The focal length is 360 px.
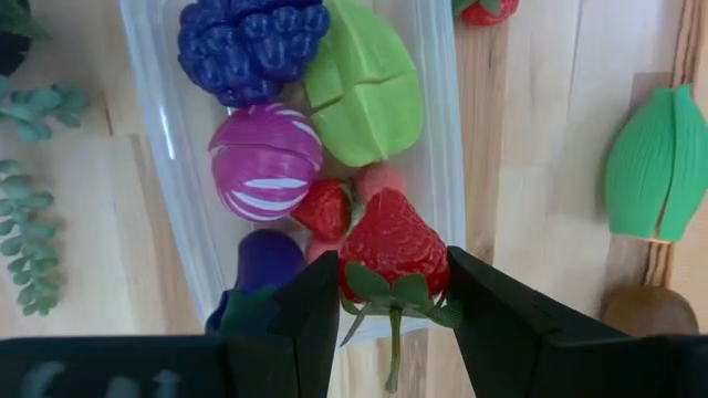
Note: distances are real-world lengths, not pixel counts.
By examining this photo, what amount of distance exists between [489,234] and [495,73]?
9.8 cm

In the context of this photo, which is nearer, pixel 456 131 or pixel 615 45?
pixel 456 131

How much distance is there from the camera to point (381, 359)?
0.768 feet

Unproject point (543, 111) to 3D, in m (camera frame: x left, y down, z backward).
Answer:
(-0.113, -0.056, -0.216)

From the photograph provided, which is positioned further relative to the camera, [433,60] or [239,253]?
[239,253]

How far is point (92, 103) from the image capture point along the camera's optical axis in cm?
17.5

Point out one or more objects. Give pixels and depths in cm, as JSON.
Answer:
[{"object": "strawberry", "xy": [394, 242], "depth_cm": 9.3}]

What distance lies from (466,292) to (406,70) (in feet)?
0.348

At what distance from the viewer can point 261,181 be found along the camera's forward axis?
147 mm

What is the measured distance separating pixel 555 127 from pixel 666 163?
0.192 feet

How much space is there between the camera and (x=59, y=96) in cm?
14.7

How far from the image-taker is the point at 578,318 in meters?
0.063

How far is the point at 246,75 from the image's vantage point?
0.142 metres

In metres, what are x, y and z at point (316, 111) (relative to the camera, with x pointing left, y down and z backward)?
(0.018, -0.041, -0.161)

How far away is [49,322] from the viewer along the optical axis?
194 millimetres

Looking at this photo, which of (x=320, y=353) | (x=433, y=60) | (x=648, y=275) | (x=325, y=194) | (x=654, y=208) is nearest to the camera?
(x=320, y=353)

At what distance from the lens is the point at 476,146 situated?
21.4cm

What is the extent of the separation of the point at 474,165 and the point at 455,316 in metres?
0.144
